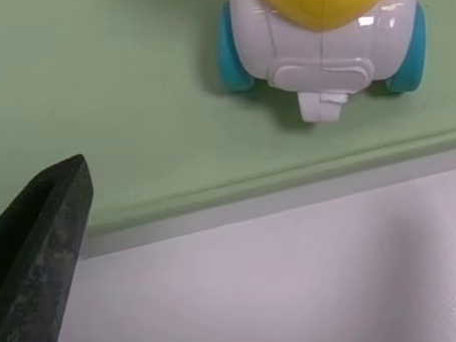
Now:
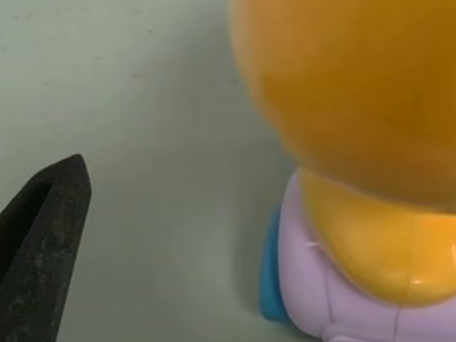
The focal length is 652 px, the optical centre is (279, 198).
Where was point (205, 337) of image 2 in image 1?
[178, 120]
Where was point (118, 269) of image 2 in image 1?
[100, 80]
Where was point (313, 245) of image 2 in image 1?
out of view
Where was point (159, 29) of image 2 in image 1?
out of view
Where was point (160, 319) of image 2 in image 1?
[139, 112]
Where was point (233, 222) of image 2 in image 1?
[189, 35]
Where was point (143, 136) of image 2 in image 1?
out of view
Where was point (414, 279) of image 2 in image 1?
out of view
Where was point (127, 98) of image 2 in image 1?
out of view
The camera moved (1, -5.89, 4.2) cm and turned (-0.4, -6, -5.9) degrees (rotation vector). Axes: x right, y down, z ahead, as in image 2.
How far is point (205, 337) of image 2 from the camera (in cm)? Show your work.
Match in image 1: (178, 120)
Lens distortion: small
With the camera's turn undone = (178, 120) rotated by (0.4, 6, 5.9) degrees = (256, 110)
Disparity in y = 110 - 337 = -227 px
Pixels from centre = 110 - 198 = -88 px
Depth = (focal length * move down - pixels from centre * move ahead) / disparity = (652 * (-5.89) - (-88) * 4.2) / (-227) = (-3840.28 - (-369.6)) / (-227) = -3470.68 / (-227) = 15.3 cm
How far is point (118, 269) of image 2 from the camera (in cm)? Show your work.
Match in image 1: (100, 80)
Lens distortion: small
With the camera's turn undone = (100, 80) rotated by (0.4, 6, 5.9) degrees = (184, 64)
Disparity in y = 64 - 269 = -205 px
Pixels from centre = 64 - 198 = -134 px
Depth = (focal length * move down - pixels from centre * move ahead) / disparity = (652 * (-5.89) - (-134) * 4.2) / (-205) = (-3840.28 - (-562.8)) / (-205) = -3277.48 / (-205) = 16.0 cm
